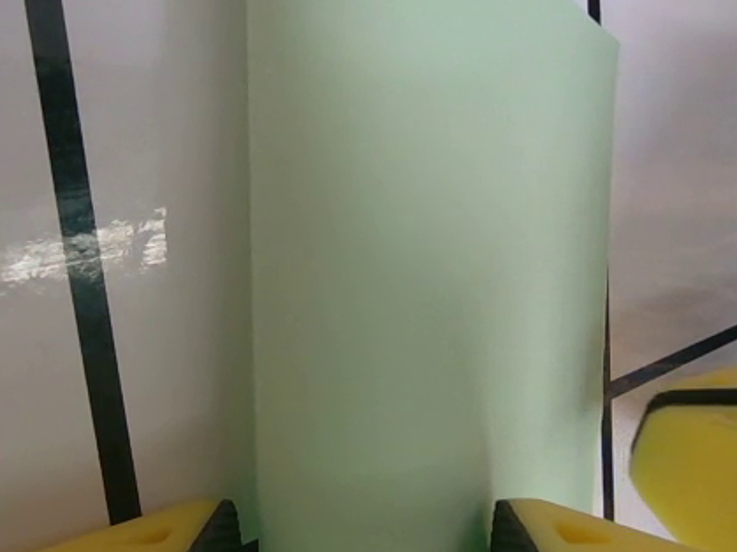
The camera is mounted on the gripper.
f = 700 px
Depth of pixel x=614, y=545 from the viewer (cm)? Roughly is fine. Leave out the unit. 8
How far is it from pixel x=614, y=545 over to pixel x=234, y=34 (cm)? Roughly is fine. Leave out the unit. 8
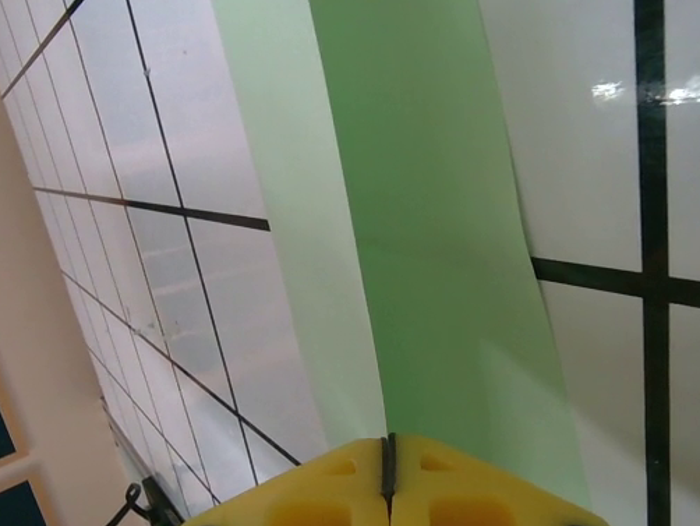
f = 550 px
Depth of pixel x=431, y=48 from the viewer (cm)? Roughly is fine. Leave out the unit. 10
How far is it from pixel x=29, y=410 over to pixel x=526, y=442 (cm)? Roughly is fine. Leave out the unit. 78
